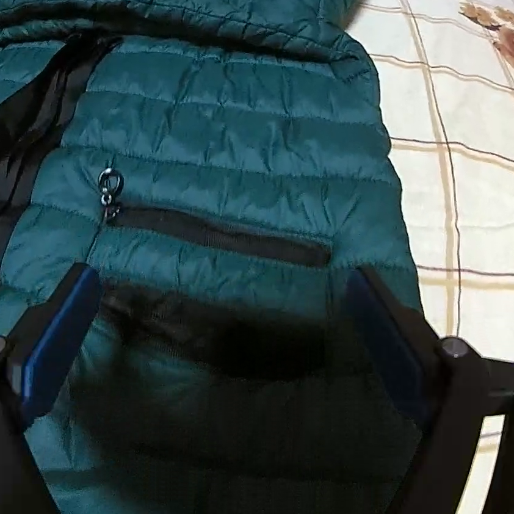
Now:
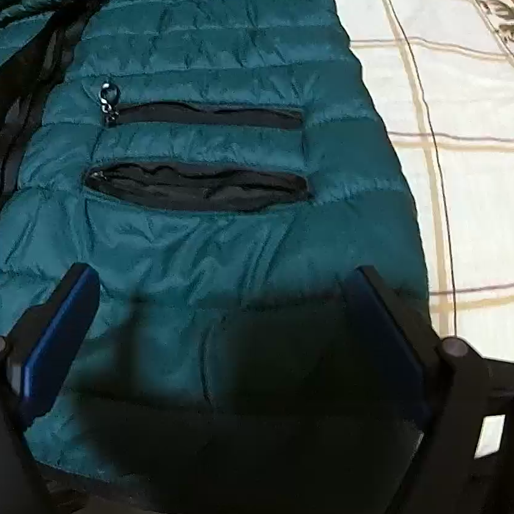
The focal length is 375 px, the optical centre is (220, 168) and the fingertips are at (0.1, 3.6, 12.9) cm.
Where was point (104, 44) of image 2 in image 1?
[111, 105]
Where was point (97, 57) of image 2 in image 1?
[102, 123]
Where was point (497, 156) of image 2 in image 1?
out of view
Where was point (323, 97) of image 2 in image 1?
[356, 235]
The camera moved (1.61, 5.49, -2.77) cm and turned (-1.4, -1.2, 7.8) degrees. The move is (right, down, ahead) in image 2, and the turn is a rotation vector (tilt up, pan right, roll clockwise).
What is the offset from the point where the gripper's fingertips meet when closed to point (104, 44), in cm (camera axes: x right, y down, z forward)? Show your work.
Same point in image 1: (111, 105)
Lens distortion: too large to triangulate
Depth by eye ≈ 25.3 cm
Right of the camera ≈ -8.5 cm
Down from the camera ≈ -9.1 cm
Offset = (right, down, depth) − fingertips = (-8.5, -9.1, 25.3) − (0.1, 3.6, 12.9) = (-8.6, -12.7, 12.4) cm
Between the fingers? no
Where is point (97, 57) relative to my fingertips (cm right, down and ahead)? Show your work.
Same point in image 1: (102, 123)
Lens distortion: too large to triangulate
Depth by eye ≈ 24.4 cm
Right of the camera ≈ -8.5 cm
Down from the camera ≈ -7.8 cm
Offset = (right, down, depth) − fingertips = (-8.5, -7.8, 24.4) − (0.1, 3.6, 12.9) = (-8.6, -11.4, 11.5) cm
Between the fingers? no
